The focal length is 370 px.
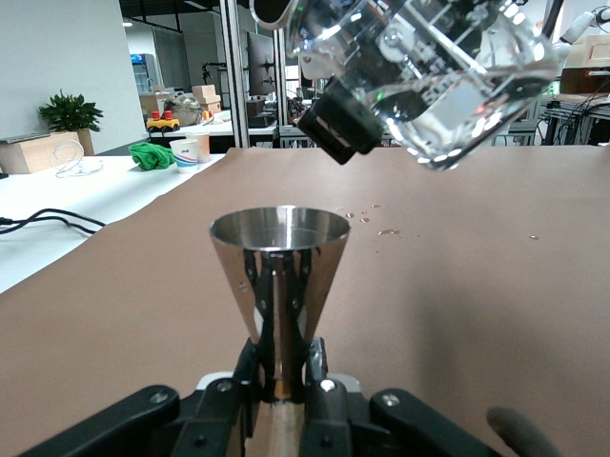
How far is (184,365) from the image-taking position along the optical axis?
0.318 metres

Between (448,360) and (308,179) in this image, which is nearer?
(448,360)

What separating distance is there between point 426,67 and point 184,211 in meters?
0.584

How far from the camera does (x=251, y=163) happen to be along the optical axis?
106.3 cm

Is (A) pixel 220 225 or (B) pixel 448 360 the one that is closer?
(A) pixel 220 225

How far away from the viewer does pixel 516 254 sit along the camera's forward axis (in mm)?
482

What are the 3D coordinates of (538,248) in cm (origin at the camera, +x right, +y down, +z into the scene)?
(31.3, 2.2, 49.7)

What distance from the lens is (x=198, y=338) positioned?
350 millimetres

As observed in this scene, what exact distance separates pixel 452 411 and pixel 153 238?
485mm

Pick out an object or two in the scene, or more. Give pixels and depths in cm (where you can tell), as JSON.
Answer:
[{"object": "tilted beaker", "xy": [428, 76]}, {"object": "steel cup", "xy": [280, 275], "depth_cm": 10.4}]

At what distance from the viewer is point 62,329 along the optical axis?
1.216 feet

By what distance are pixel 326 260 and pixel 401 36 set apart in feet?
0.478

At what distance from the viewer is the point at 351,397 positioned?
12.1 centimetres

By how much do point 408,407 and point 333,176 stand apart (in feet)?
2.650

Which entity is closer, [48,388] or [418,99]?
[418,99]

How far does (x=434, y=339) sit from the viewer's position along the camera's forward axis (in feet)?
1.107

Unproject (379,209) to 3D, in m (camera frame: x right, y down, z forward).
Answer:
(0.129, -0.041, 0.663)

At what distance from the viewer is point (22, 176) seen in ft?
3.562
